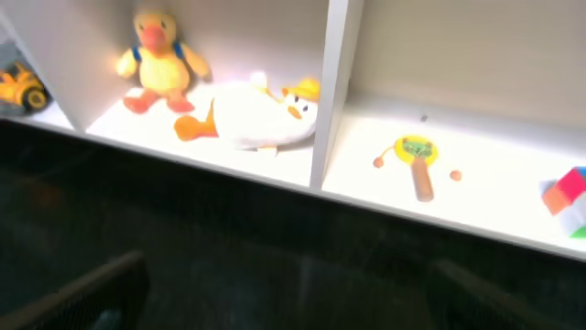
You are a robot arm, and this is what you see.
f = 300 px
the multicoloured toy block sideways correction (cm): right: 23.6
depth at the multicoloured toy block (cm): 26.8
